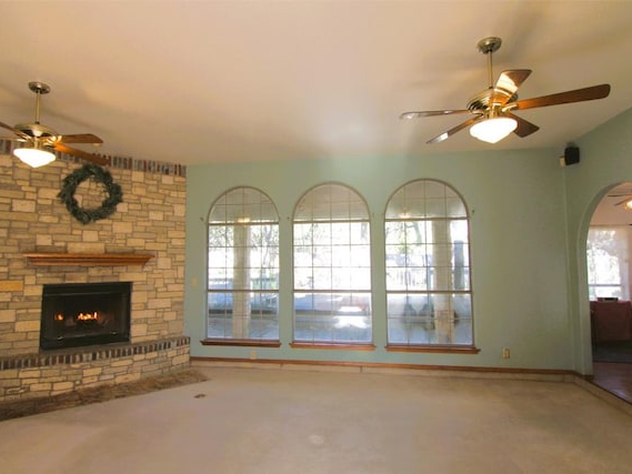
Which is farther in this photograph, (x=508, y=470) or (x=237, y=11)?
(x=508, y=470)

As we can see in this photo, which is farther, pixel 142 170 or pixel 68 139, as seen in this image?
pixel 142 170

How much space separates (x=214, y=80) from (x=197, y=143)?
1.69m

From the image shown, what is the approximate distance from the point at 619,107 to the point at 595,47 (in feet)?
4.43

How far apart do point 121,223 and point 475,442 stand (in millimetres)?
4784

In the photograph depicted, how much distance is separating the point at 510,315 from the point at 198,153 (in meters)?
4.67

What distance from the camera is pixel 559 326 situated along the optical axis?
4659 millimetres

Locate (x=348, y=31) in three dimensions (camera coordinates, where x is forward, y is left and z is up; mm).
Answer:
(2353, -208, 1342)

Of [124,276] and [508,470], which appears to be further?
[124,276]

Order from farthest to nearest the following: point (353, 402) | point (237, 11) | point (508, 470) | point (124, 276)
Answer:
point (124, 276) > point (353, 402) > point (508, 470) > point (237, 11)

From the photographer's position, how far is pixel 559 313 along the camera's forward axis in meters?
4.67

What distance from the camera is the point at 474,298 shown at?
4.81 metres

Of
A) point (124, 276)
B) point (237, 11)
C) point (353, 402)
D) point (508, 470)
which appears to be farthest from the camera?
point (124, 276)

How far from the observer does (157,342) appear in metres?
4.90

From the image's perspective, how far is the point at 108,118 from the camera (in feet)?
11.8

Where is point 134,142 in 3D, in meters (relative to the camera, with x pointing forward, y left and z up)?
(4.37, 2.24, 1.17)

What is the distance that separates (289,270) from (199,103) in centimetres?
262

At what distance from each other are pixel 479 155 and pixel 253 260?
3.47 metres

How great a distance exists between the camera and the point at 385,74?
2.88m

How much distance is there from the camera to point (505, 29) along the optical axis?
234cm

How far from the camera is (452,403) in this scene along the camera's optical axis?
12.8ft

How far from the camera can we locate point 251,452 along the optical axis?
289 cm

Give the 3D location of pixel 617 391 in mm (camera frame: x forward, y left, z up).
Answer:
(3960, -3227, -1658)
